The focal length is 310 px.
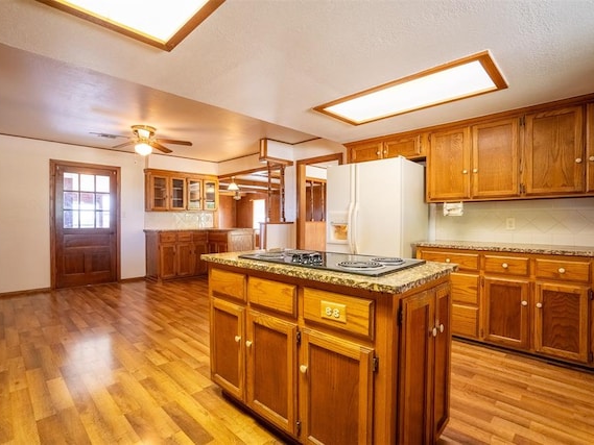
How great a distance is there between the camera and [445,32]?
170 cm

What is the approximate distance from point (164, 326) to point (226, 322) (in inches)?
69.7

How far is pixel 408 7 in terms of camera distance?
1.50 m

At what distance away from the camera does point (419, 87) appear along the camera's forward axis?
2.47 m

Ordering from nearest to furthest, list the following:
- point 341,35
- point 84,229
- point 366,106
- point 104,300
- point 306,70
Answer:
point 341,35, point 306,70, point 366,106, point 104,300, point 84,229

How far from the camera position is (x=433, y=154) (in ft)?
10.9

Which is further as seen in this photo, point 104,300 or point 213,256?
point 104,300

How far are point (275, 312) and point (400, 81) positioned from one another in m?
1.82

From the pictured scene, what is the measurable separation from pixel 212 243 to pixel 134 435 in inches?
181

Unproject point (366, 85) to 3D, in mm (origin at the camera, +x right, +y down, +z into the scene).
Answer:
(511, -1008, 2326)

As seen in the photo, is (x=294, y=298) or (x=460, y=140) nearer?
(x=294, y=298)

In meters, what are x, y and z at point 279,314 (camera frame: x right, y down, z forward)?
(-0.09, 0.46, 1.55)

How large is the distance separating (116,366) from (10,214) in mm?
3723

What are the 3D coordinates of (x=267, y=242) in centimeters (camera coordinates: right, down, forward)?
(-48, 32, 497)

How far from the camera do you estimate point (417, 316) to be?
132 cm

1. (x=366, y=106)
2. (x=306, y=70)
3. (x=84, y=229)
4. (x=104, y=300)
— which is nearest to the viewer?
(x=306, y=70)

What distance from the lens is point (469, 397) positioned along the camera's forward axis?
6.72 ft

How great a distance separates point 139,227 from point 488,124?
18.4ft

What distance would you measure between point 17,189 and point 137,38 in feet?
14.4

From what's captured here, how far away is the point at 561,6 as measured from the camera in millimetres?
1522

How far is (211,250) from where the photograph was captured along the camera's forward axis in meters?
6.12

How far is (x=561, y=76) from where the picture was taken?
2.23 metres
